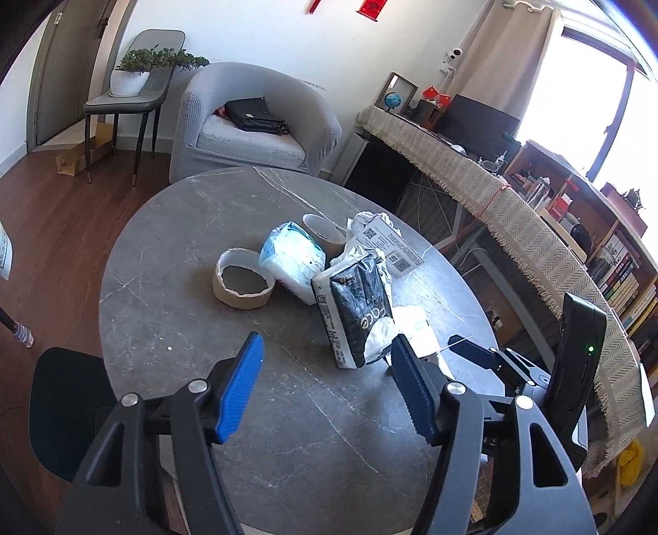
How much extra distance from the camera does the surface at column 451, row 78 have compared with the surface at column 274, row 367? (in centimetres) 113.9
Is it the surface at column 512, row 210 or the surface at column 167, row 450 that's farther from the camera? surface at column 512, row 210
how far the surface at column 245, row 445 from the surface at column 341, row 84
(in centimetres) 178.2
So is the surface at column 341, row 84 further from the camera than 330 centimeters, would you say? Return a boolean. false
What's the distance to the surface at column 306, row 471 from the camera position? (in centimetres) 11.7
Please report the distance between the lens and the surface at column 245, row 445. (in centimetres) 11.5
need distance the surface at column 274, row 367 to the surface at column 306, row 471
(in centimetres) 7.5
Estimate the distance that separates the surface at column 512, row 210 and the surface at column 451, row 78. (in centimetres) 141.2
